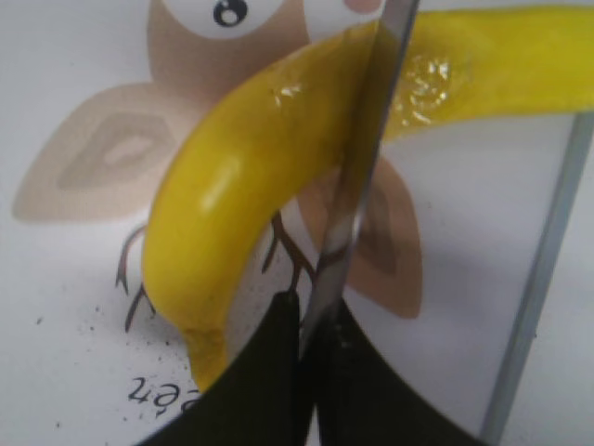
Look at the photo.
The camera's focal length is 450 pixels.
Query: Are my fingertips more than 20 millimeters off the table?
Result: Yes.
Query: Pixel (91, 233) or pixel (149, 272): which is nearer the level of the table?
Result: Pixel (91, 233).
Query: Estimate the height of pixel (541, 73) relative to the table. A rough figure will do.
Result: About 31 millimeters.
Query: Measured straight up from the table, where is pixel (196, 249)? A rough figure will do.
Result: About 29 millimeters.
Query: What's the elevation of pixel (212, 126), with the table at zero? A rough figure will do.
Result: About 31 millimeters.
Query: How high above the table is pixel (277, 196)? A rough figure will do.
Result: About 29 millimeters.
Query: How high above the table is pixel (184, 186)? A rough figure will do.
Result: About 31 millimeters.
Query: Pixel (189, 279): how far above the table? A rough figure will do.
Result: About 27 millimeters.
